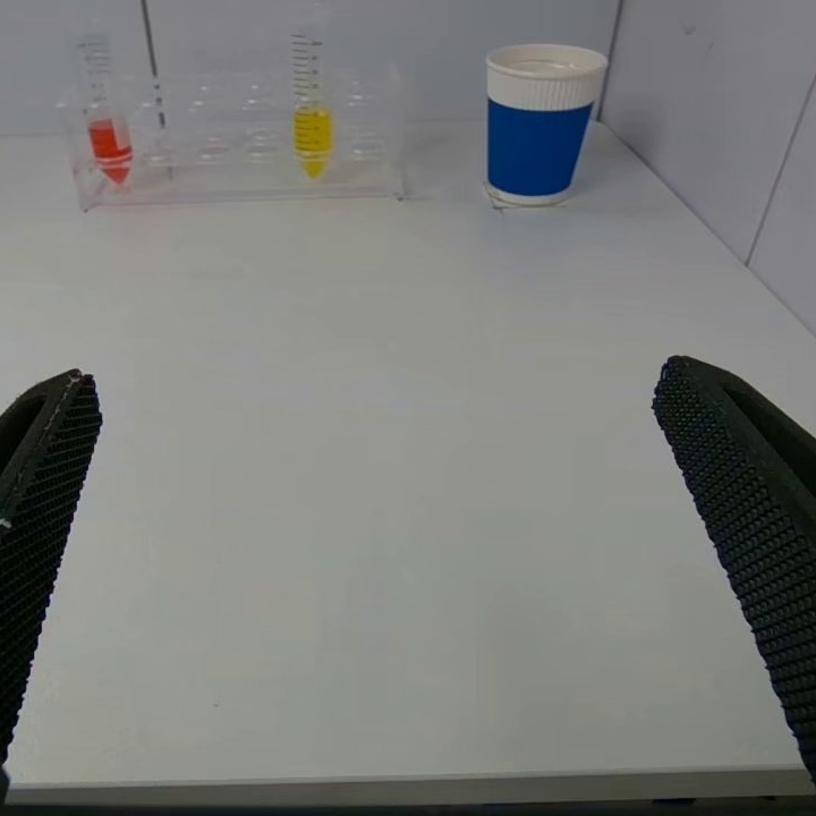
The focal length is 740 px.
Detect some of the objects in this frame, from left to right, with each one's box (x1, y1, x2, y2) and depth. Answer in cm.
1. clear test tube rack: [59, 66, 405, 212], 55.8 cm
2. red liquid test tube: [88, 118, 133, 185], 51.9 cm
3. yellow liquid test tube: [292, 104, 333, 179], 50.8 cm
4. blue white paper cup: [487, 44, 609, 206], 45.8 cm

